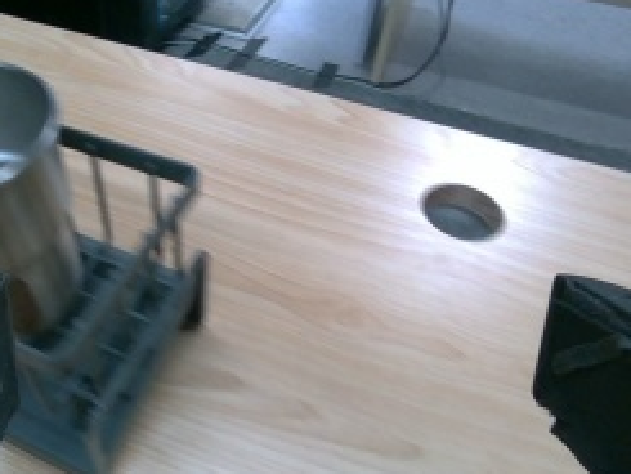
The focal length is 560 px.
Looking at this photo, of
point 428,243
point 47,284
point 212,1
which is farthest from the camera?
point 212,1

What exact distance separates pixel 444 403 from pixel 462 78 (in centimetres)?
157.3

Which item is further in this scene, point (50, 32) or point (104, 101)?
point (50, 32)

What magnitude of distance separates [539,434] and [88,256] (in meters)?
0.22

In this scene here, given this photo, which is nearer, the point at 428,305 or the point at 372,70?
the point at 428,305

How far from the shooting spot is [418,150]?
0.40m

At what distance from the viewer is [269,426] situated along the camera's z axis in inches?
9.74

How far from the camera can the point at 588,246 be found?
35.5 cm

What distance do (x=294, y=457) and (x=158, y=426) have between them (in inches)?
2.42

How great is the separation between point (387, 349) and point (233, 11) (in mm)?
1819

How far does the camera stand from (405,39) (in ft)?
5.92

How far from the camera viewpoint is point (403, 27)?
5.784 feet

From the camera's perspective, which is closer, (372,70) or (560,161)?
(560,161)

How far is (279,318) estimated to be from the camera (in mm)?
289

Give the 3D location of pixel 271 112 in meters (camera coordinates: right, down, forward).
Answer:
(-0.033, -0.091, 0.412)

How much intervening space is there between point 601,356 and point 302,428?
0.620 feet

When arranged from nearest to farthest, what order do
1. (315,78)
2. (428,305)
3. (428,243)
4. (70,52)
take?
(428,305) < (428,243) < (70,52) < (315,78)

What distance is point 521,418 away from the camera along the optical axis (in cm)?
27.0

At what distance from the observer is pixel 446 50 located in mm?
1813

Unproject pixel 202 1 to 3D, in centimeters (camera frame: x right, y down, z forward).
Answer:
(-38.7, -79.7, 188.5)

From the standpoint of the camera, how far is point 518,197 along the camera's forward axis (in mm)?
379

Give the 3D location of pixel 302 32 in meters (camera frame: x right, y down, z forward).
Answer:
(-0.048, -0.657, 1.837)
